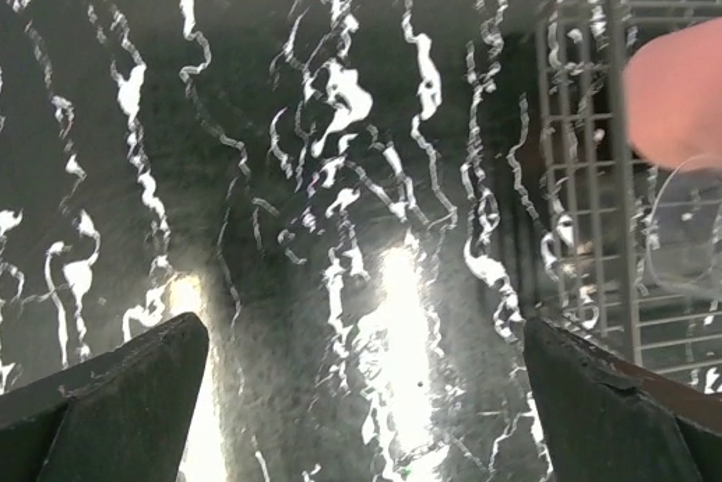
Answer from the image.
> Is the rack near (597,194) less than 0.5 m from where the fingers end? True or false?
true
